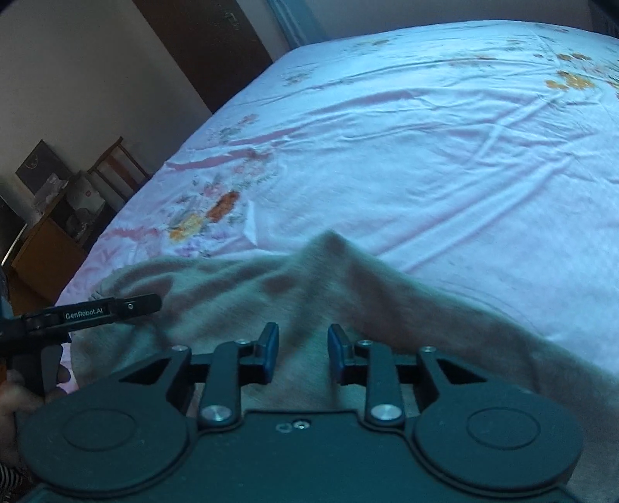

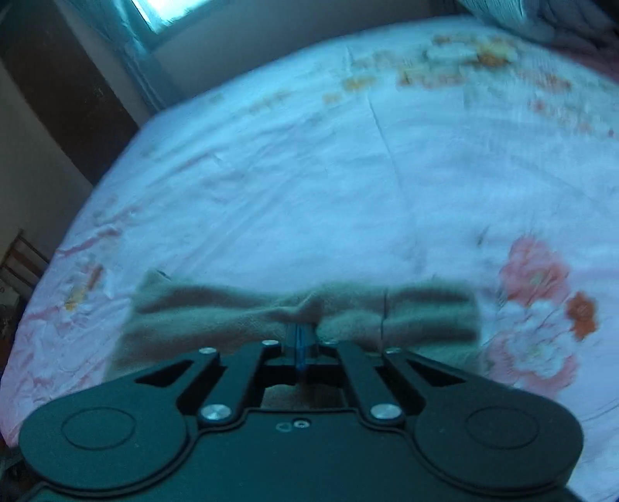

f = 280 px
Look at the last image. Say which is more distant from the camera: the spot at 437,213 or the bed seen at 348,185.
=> The bed seen at 348,185 is deeper.
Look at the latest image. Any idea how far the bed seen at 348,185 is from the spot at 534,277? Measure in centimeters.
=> Close to 20 cm.
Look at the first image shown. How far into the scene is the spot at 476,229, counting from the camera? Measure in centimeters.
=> The depth is 19 cm.
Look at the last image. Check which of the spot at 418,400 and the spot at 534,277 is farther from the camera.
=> The farther one is the spot at 534,277.
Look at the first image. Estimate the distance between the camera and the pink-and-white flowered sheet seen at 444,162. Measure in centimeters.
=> It's about 24 cm away.
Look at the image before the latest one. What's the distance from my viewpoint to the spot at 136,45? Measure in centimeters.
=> About 149 cm from the camera.
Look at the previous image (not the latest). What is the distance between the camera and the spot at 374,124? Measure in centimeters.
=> About 34 cm from the camera.
